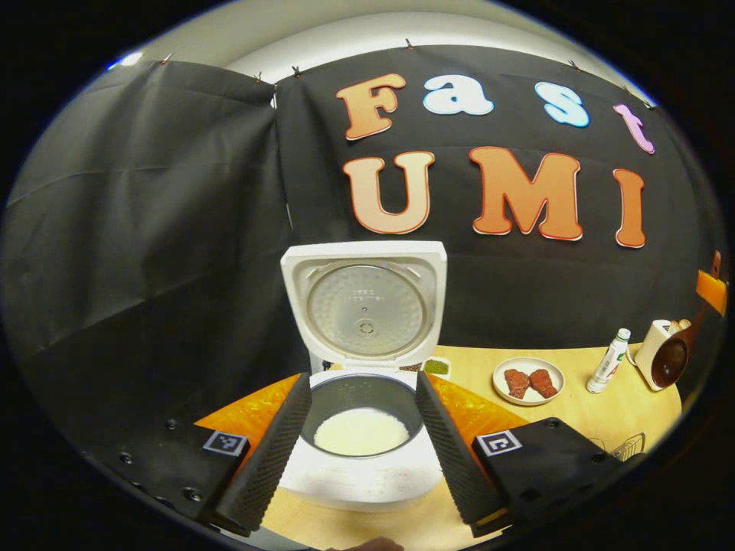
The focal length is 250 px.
Check which of the small green dish at (436, 366) and the orange mat at (254, 413) is farther from the camera. Answer in a sentence. -> Seen from the camera, of the small green dish at (436, 366) and the orange mat at (254, 413) the further one is the small green dish.
Hey, which is nearer the camera, the dark inner pot at (361, 432) or the spot at pixel (276, 265)? Answer in a sentence. -> Of the dark inner pot at (361, 432) and the spot at pixel (276, 265), nearest the camera position is the dark inner pot at (361, 432).
Depth to the spot at pixel (167, 372), please. Answer in a sentence. -> The range from the camera to the spot at pixel (167, 372) is 46.0 centimeters.
What distance is the spot at pixel (185, 331) from the camera at? Answer in a sentence. -> In camera coordinates, the spot at pixel (185, 331) has a depth of 54.5 centimeters.
